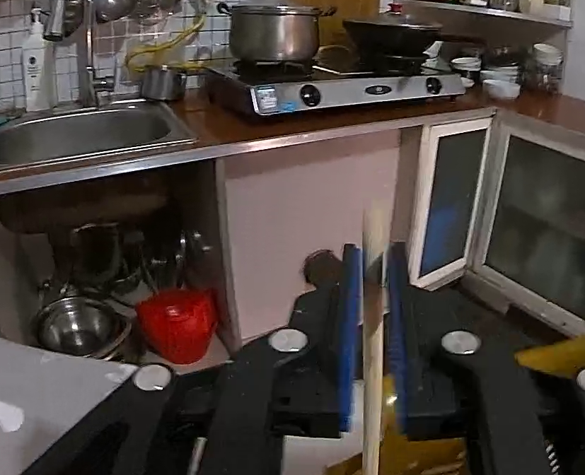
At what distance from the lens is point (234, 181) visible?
0.950 m

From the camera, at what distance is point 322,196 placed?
1134 millimetres

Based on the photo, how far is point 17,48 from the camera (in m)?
1.025

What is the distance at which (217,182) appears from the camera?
0.923 m

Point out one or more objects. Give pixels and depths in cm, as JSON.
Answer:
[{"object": "pale wooden chopstick", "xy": [371, 408], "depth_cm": 12.9}, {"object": "pot", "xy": [274, 30], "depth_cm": 100.3}, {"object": "sink", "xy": [83, 132], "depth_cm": 93.6}]

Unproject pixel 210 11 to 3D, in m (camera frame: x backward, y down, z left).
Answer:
(-1.232, -0.690, 0.284)

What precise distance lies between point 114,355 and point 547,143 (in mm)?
1351

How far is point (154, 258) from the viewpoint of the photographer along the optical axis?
135.8cm

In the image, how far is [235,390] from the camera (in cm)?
7.3

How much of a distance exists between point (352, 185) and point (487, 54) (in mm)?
1090

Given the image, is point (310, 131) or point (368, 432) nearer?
point (368, 432)

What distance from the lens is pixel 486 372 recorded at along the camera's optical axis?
0.070m

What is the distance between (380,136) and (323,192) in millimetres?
225

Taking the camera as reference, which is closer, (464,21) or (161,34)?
(161,34)

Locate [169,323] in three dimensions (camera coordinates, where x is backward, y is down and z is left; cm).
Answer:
(-111.7, 23.4, 32.8)

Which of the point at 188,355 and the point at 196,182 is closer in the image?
the point at 196,182

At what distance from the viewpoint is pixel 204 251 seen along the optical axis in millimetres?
1133

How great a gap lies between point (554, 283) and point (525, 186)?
0.350 metres
